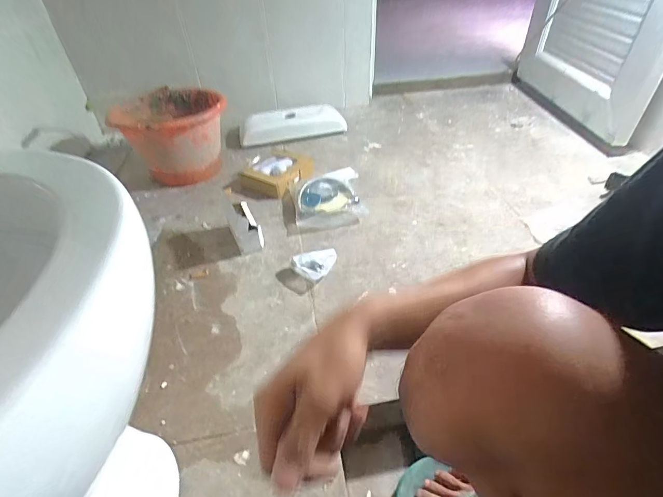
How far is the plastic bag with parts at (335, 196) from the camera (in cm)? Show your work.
Opposite edges: (295, 210), (366, 210)
Actual size ≈ 17.6 cm
Apparent size = 366 − 295 = 71 px
Focal length ≈ 370 px
Depth = focal length × actual size / apparent size = 370 × 17.6 / 71 = 91.7 cm
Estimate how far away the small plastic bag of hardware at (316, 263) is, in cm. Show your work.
Opposite edges: (291, 266), (337, 257)
Actual size ≈ 9.2 cm
Apparent size = √((337 − 291)² + (266 − 257)²) = 47 px
Depth = focal length × actual size / apparent size = 370 × 9.2 / 47 = 72.4 cm
